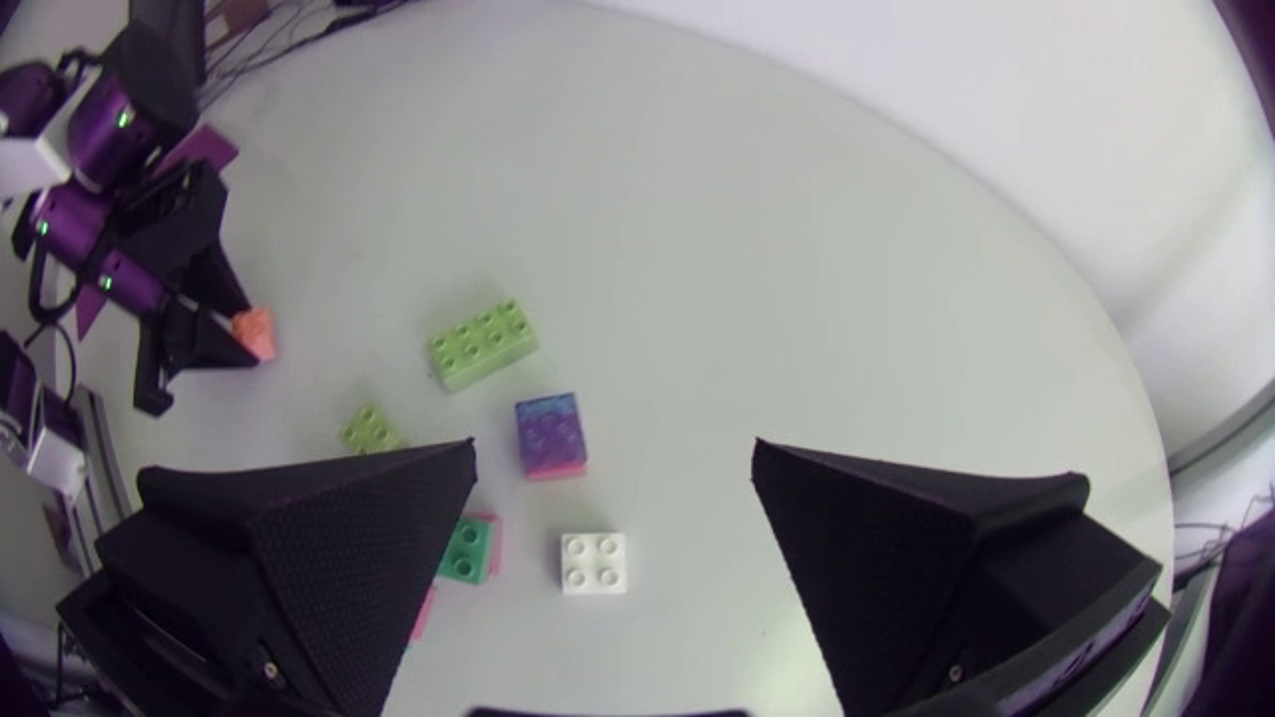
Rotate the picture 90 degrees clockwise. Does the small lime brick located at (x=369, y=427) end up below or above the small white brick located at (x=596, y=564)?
above
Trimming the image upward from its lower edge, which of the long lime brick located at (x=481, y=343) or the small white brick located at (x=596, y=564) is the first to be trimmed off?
the small white brick
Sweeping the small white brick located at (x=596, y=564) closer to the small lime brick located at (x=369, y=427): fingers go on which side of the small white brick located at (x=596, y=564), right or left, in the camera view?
right
